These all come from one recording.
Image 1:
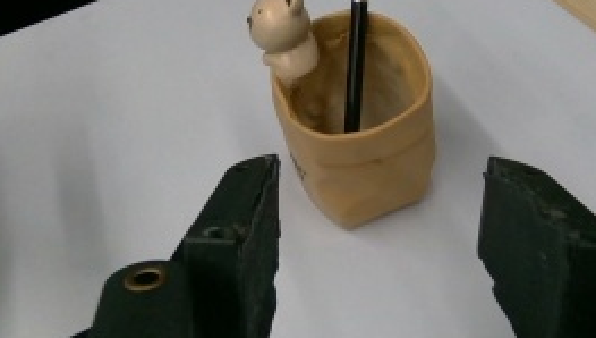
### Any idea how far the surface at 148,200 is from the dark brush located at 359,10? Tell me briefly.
About 162 mm, straight-line.

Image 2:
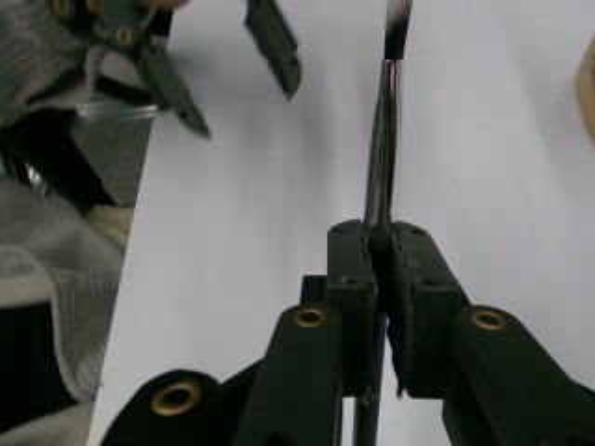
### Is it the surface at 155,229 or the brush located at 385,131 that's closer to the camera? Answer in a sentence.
That would be the brush located at 385,131.

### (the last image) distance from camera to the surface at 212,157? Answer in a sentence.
The camera is 293 mm from the surface at 212,157.

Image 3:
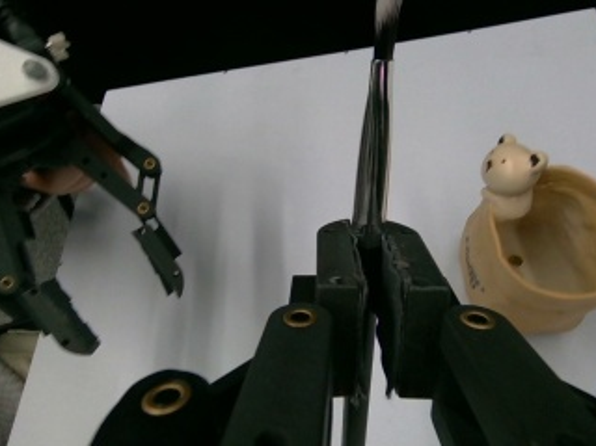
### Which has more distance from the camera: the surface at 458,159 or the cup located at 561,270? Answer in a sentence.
The surface at 458,159 sits farther back.

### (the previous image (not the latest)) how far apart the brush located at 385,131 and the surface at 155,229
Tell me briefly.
Just about 220 mm.

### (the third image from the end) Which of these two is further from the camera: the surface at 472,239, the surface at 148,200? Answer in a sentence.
The surface at 148,200 lies farther out.

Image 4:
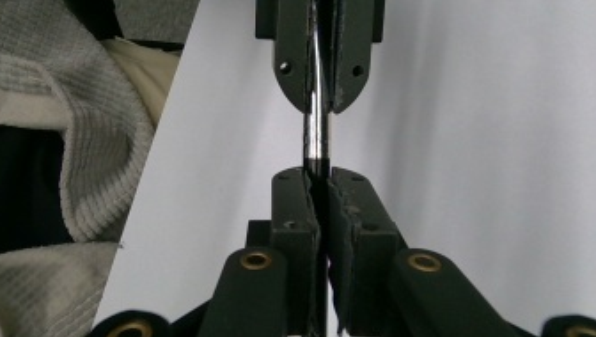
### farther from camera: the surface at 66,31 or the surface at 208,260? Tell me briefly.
The surface at 66,31, I'd say.

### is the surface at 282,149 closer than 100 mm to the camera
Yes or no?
no

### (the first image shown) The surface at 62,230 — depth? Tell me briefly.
Somewhere near 287 mm.

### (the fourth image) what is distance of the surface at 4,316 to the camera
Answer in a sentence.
That's 245 mm.

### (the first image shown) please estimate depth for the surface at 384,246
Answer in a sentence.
It's roughly 237 mm from the lens.

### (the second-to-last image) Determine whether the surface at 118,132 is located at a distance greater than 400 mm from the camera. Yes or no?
no

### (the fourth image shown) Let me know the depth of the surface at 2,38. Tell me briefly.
Roughly 269 mm from the viewpoint.

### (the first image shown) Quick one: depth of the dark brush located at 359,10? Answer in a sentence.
The depth is 200 mm.

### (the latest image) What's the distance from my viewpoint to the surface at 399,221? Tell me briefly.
193 mm from the camera.

